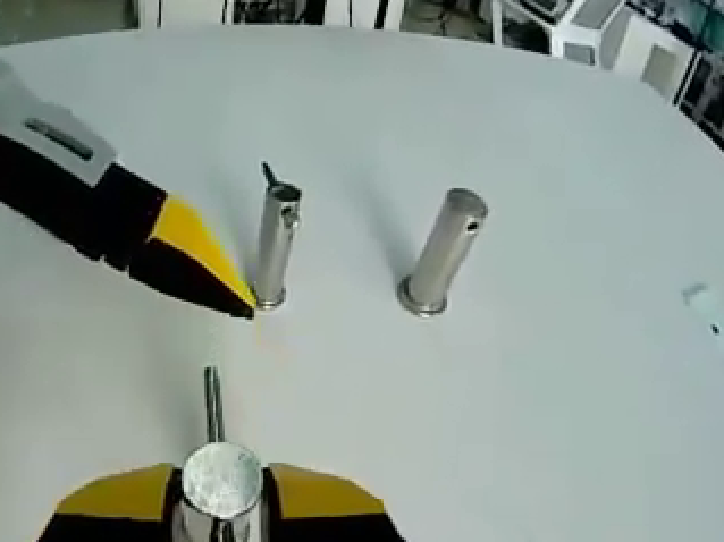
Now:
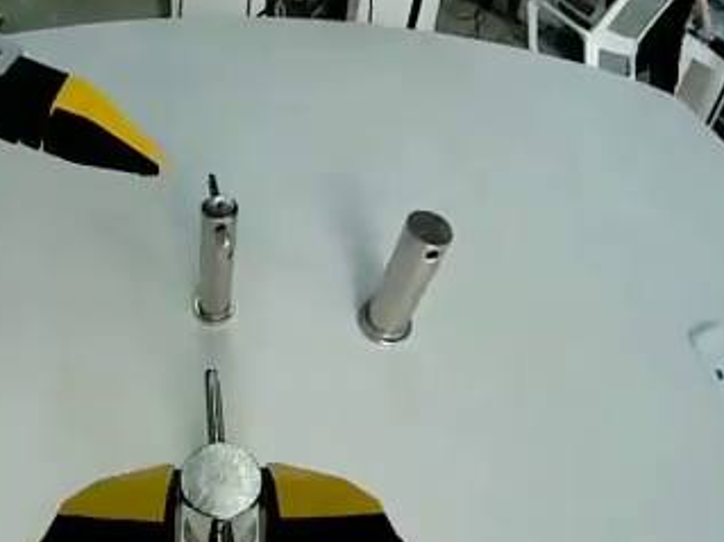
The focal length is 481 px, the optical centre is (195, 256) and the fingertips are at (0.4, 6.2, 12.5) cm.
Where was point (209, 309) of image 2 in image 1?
[262, 295]
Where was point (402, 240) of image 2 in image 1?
[442, 215]
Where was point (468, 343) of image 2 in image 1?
[496, 312]
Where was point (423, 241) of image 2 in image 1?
[465, 213]
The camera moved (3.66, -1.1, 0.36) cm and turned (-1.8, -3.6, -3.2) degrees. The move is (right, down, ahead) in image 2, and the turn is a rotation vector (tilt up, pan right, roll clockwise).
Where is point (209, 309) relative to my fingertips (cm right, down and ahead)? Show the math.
Same point in image 1: (262, 295)
Lens distortion: small
Without the rotation = (262, 295) rotated by (1.8, 3.6, 3.2) degrees = (291, 285)
Shift in x = 291 - 209 = 82 px
Pixels from centre = 291 - 195 = 96 px
Depth = (focal length * move right - pixels from centre * move ahead) / shift = (481 * 3.66 - 96 * 0.36) / 82 = (1760.46 - 34.56) / 82 = 1725.9 / 82 = 21.0 cm
Right of the camera = (x - centre x) * depth / focal length = (209 - 195) * 21.0 / 481 = 0.6 cm
Down from the camera = (y - centre y) * depth / focal length = (309 - 256) * 21.0 / 481 = 2.3 cm
From the fingertips = (right, down, depth) - fingertips = (0.6, 2.3, 21.0) - (0.4, 6.2, 12.5) = (0.2, -3.9, 8.5) cm
If I closed now, would that point be between the fingertips? no
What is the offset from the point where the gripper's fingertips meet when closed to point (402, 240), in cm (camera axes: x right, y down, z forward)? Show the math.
Same point in image 1: (442, 215)
Lens distortion: too large to triangulate
Depth: about 17.3 cm
Right of the camera: about 8.0 cm
Down from the camera: about -0.6 cm
From the fingertips = (right, down, depth) - fingertips = (8.0, -0.6, 17.3) - (0.4, 6.2, 12.5) = (7.6, -6.8, 4.8) cm
If I closed now, would that point be between the fingertips? no
